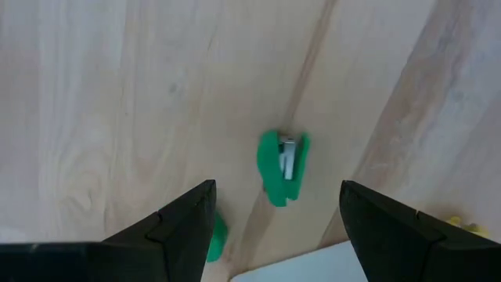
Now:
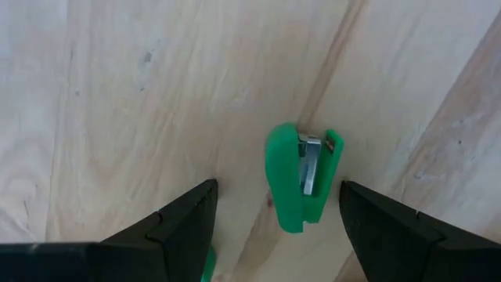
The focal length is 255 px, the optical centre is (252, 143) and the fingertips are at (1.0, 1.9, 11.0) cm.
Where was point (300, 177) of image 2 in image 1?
[282, 167]
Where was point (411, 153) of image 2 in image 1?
[365, 147]
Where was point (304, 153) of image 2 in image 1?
[283, 150]
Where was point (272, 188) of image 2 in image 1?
[263, 177]
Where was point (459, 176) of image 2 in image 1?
[403, 163]
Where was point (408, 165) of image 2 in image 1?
[364, 156]
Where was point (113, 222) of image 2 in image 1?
[150, 206]
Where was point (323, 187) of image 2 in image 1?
[298, 172]
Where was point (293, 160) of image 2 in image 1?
[275, 157]
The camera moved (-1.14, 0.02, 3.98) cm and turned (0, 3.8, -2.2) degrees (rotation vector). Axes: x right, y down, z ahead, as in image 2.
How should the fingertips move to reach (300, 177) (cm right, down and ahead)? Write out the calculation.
Same point in image 1: (282, 167)
Lens distortion: small
Without the rotation = (282, 167) rotated by (0, -3.8, 2.2) degrees = (264, 168)
Disparity in x = 264 - 300 = -36 px
Pixels from centre = 264 - 252 = 12 px
Depth = (focal length · move right - pixels from centre · move ahead) / disparity = (255 · (-1.14) - 12 · 3.98) / (-36) = (-290.7 - 47.76) / (-36) = -338.46 / (-36) = 9.4 cm
Right of the camera = (x - centre x) · depth / focal length = (300 - 252) · 9.4 / 255 = 1.8 cm
Down from the camera = (y - centre y) · depth / focal length = (177 - 143) · 9.4 / 255 = 1.3 cm
Offset = (right, down, depth) - fingertips = (1.8, 1.3, 9.4) - (1.0, 1.9, 11.0) = (0.8, -0.6, -1.6) cm
Between the fingers? maybe
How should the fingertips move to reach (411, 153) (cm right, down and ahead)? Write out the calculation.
Same point in image 1: (365, 147)
Lens distortion: small
Without the rotation = (365, 147) rotated by (0, -3.8, 2.2) degrees = (345, 151)
Disparity in x = 345 - 411 = -66 px
Pixels from centre = 345 - 252 = 93 px
Depth = (focal length · move right - pixels from centre · move ahead) / disparity = (255 · (-1.14) - 93 · 3.98) / (-66) = (-290.7 - 370.14) / (-66) = -660.84 / (-66) = 10.0 cm
Right of the camera = (x - centre x) · depth / focal length = (411 - 252) · 10.0 / 255 = 6.2 cm
Down from the camera = (y - centre y) · depth / focal length = (153 - 143) · 10.0 / 255 = 0.4 cm
Offset = (right, down, depth) - fingertips = (6.2, 0.4, 10.0) - (1.0, 1.9, 11.0) = (5.2, -1.5, -1.0) cm
Between the fingers? no
